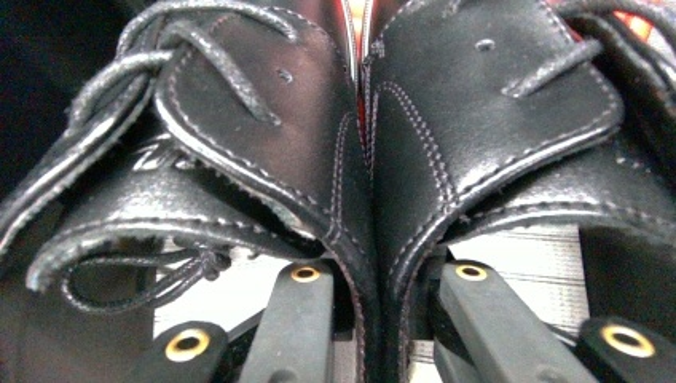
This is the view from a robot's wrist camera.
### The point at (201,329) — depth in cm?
roughly 6.0 cm

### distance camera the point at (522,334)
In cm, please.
roughly 5.5 cm

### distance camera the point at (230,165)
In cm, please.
roughly 6.3 cm

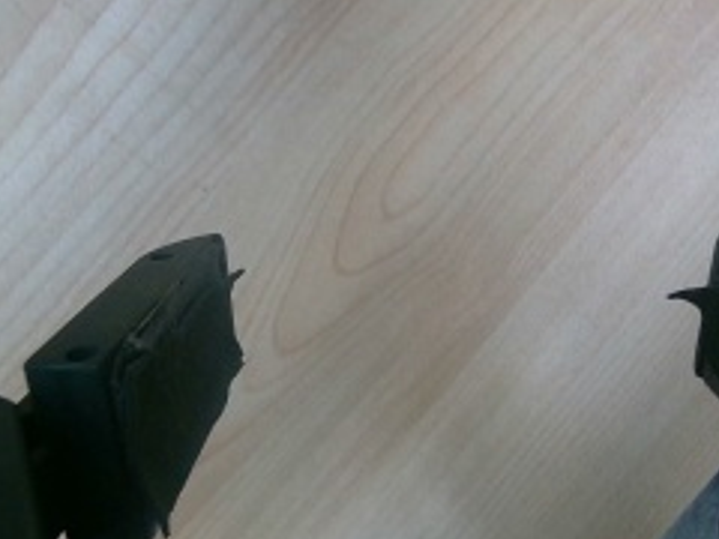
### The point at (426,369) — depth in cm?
roughly 19.6 cm

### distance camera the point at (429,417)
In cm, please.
roughly 19.7 cm

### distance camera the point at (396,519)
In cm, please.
roughly 19.9 cm

